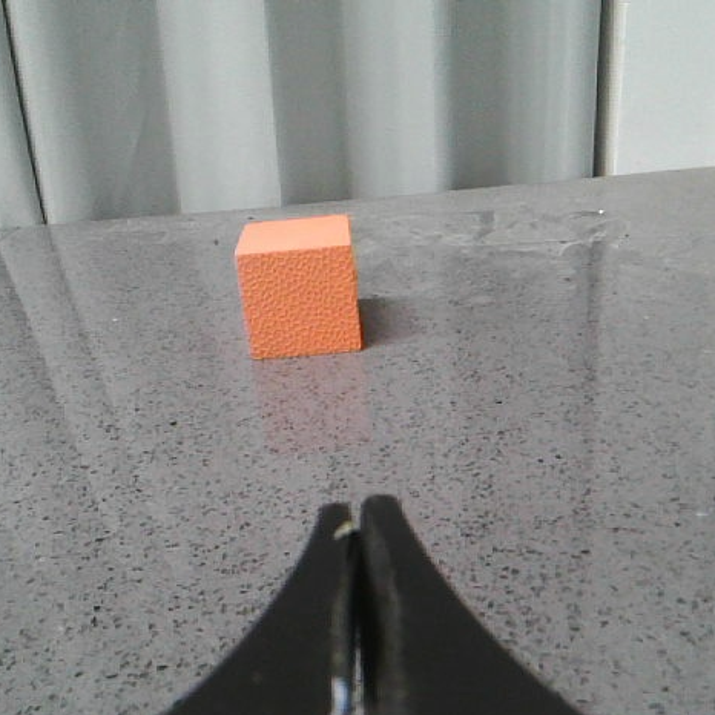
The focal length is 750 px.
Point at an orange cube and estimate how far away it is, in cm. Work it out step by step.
Pixel: (299, 287)
Endpoints: (240, 293), (356, 281)
Apparent size = √((356 − 240)² + (293 − 281)²) = 117 px
True size ≈ 6.0 cm
Depth = focal length × true size ÷ apparent size = 750 × 6.0 ÷ 117 = 38.5 cm
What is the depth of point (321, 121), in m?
0.689
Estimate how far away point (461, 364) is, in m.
0.379
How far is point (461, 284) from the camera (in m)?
0.484
